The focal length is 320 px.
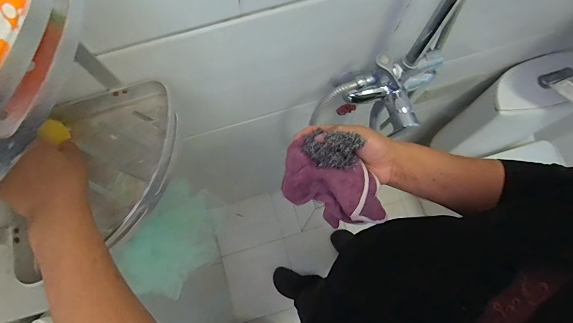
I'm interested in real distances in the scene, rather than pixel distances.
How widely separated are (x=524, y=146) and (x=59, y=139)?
139.0 cm

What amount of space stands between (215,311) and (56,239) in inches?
44.66

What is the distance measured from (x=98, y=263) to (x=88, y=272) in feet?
0.041

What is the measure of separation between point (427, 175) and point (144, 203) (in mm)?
373

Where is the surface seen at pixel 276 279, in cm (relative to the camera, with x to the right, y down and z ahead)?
(-4.4, 52.1, 139.9)

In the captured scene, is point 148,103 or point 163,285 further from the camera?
point 163,285

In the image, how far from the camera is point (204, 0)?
0.345m

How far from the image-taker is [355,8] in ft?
1.408

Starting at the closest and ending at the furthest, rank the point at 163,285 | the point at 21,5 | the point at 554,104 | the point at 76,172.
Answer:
1. the point at 21,5
2. the point at 76,172
3. the point at 163,285
4. the point at 554,104

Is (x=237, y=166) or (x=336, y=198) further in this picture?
(x=237, y=166)

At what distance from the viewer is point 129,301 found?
0.313 meters

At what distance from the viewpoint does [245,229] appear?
148.3cm

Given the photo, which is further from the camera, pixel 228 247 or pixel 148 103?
pixel 228 247

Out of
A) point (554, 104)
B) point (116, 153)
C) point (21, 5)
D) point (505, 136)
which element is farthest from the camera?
point (505, 136)

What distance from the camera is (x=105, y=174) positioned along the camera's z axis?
44.4 centimetres

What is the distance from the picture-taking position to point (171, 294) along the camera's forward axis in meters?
0.616

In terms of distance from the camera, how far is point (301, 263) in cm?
147.2

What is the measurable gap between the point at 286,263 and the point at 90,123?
3.855ft

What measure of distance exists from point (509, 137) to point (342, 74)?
94.7 cm

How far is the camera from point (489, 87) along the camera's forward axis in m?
0.996

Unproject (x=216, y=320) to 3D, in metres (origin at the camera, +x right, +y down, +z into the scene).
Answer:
(-0.285, 0.649, 1.285)

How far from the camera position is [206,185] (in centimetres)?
144.2

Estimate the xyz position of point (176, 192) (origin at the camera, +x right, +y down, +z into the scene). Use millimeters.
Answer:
(-211, 59, 603)
